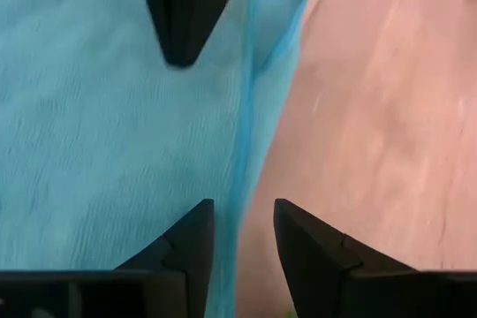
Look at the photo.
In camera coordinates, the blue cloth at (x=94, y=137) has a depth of 132 mm.
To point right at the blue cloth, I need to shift 70 mm left and 20 mm up.
